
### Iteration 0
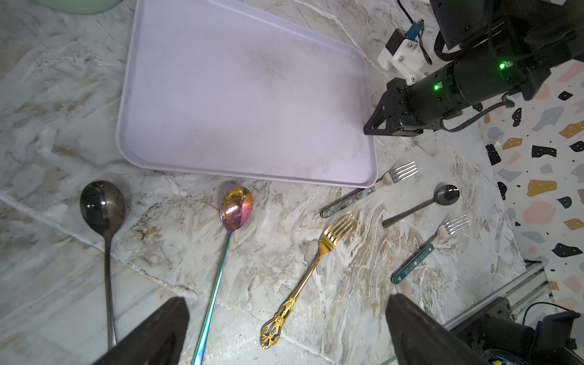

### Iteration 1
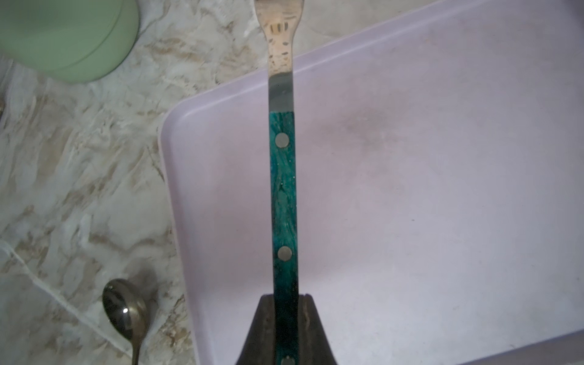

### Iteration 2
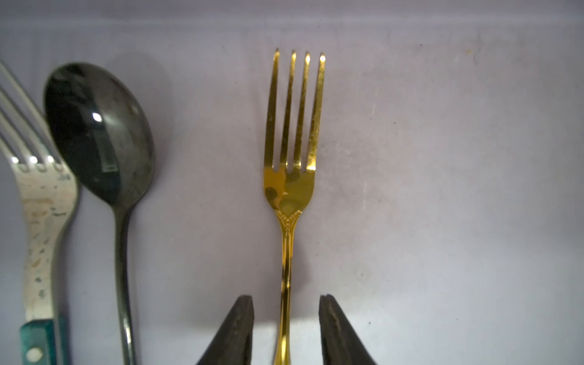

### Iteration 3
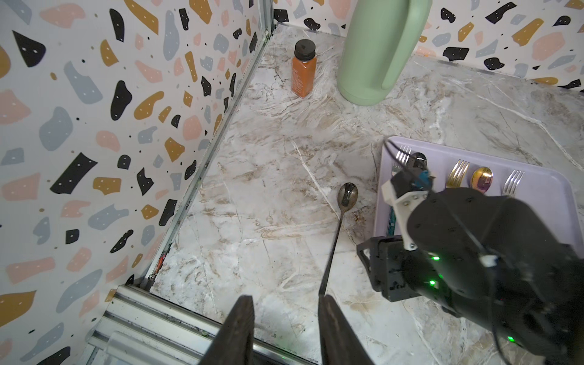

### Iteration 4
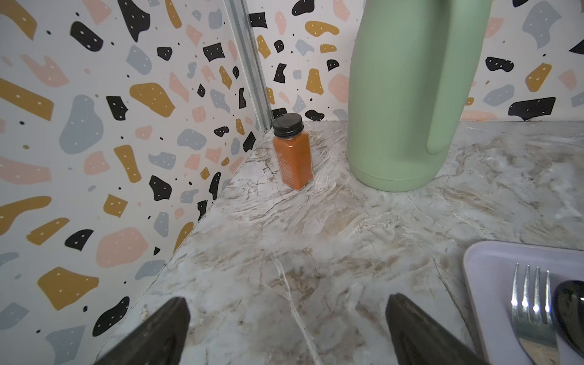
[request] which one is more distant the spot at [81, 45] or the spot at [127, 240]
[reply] The spot at [127, 240].
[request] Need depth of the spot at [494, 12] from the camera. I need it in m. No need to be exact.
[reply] 0.30 m.
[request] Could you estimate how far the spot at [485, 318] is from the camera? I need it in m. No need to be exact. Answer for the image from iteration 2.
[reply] 0.12 m.
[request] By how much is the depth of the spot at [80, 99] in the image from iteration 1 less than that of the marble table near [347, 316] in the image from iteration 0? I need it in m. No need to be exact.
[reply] 0.08 m.
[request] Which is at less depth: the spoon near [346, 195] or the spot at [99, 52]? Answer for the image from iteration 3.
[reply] The spot at [99, 52].
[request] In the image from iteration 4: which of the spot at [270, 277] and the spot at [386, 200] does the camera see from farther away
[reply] The spot at [386, 200].
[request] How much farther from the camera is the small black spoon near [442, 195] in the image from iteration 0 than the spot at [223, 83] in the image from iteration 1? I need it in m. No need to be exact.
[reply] 0.23 m.
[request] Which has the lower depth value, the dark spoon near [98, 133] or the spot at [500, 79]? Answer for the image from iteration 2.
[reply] The dark spoon near [98, 133].
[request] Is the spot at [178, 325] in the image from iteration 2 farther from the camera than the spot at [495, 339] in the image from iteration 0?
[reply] No.
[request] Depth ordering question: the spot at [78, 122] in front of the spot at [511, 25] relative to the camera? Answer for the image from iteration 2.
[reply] Yes.
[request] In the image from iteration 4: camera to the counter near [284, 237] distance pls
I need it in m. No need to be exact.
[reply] 0.28 m.
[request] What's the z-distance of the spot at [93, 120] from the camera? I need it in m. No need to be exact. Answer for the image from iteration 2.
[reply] 0.08 m.
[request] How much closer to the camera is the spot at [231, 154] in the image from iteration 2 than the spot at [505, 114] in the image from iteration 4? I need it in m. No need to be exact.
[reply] 0.26 m.
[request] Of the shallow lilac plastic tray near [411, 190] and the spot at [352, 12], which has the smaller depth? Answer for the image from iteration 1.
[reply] The shallow lilac plastic tray near [411, 190].
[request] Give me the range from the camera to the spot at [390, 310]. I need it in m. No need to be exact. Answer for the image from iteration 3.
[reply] 0.35 m.
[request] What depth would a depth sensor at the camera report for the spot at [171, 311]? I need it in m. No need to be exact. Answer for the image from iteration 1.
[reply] 0.18 m.
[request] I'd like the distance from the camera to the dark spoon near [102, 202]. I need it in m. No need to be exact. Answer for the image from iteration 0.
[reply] 0.20 m.
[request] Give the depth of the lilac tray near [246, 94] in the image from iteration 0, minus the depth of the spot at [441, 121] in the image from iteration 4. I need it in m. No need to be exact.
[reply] 0.14 m.
